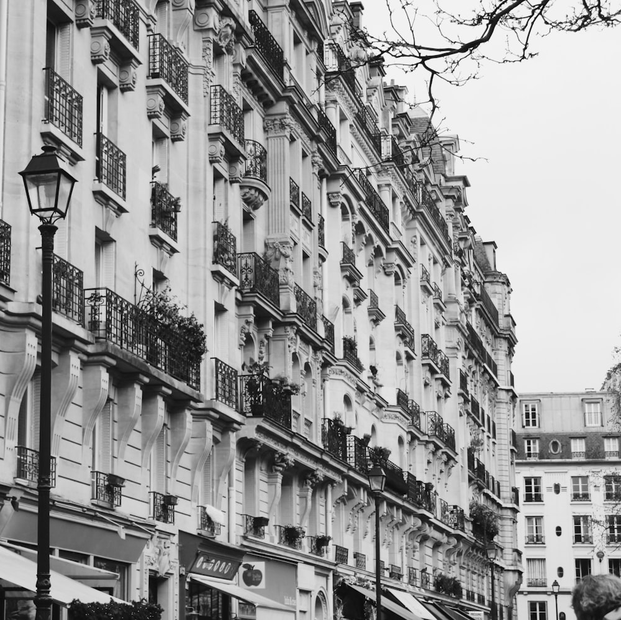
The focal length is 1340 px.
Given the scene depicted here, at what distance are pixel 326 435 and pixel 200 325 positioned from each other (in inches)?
507

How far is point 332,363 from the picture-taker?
137ft

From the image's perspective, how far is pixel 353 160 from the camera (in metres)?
47.7

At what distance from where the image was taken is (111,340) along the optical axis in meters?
23.4

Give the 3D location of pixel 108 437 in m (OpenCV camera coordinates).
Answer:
(-3.62, 2.29, 24.17)

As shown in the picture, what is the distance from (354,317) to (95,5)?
76.1 ft

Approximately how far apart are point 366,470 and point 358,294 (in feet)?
20.6

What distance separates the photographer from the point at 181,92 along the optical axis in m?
29.2

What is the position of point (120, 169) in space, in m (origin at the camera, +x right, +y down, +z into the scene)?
(-3.59, -2.66, 25.39)

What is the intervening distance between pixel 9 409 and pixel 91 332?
280 cm

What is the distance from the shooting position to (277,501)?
34.4 m

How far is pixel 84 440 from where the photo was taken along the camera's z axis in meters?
22.9

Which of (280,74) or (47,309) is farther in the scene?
(280,74)

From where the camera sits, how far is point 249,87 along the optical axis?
35.4 metres

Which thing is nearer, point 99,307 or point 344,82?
point 99,307

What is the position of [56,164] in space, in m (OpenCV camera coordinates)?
(-2.60, -1.48, 13.77)

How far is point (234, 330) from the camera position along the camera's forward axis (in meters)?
32.2

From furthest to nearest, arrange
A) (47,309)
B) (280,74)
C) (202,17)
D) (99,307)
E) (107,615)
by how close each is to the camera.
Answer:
(280,74)
(202,17)
(99,307)
(107,615)
(47,309)

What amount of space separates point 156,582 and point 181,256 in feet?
23.0

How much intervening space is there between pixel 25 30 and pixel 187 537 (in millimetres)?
11534

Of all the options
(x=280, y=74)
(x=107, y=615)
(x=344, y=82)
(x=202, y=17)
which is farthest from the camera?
(x=344, y=82)

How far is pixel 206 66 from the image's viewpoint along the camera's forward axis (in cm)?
3077
